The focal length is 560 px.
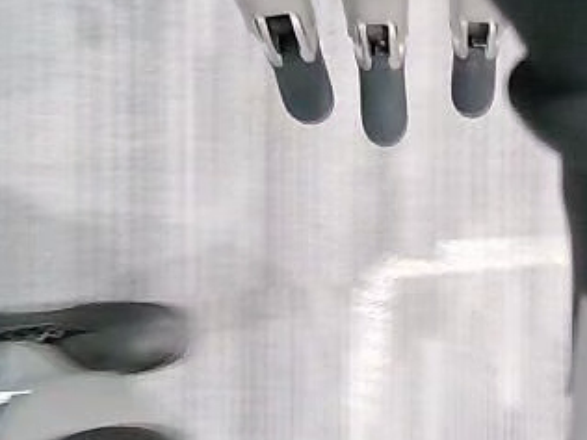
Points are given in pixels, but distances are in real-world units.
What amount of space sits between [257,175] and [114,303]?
167mm

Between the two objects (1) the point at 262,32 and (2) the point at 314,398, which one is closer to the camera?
(1) the point at 262,32

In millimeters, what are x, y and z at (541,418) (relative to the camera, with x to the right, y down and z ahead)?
(308, 252, 661)

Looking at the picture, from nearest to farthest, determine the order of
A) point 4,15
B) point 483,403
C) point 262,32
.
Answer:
point 262,32, point 4,15, point 483,403

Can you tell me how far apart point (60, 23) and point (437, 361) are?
1.596 feet

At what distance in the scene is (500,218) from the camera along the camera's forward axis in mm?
625

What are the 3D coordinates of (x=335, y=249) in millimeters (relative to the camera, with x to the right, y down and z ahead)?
(44, 31, 587)

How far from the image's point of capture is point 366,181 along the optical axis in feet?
1.932

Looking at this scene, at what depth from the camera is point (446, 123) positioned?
0.602 metres

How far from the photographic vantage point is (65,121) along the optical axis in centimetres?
53.3

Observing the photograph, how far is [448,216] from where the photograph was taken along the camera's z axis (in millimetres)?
610

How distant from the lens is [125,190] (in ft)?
1.794

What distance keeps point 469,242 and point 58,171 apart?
404 millimetres

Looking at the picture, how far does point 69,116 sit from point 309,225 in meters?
0.226

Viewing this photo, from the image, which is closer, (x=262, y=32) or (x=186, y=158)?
(x=262, y=32)

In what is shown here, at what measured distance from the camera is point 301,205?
1.901ft

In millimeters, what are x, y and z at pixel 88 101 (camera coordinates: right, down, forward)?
(-169, -103, 536)

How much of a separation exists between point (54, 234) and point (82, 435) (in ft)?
0.897

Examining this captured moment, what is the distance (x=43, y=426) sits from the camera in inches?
12.14

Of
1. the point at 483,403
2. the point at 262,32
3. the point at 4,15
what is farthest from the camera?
the point at 483,403

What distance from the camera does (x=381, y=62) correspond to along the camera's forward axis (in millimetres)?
164

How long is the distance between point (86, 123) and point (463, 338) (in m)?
0.435
